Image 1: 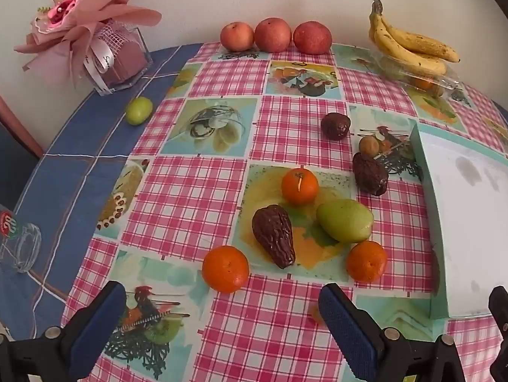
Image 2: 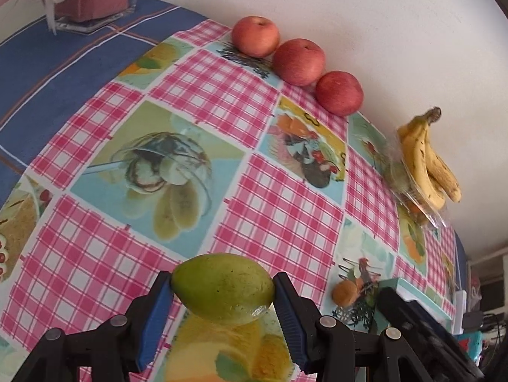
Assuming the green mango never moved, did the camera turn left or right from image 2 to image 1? left
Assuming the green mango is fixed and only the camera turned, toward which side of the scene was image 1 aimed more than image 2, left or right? left
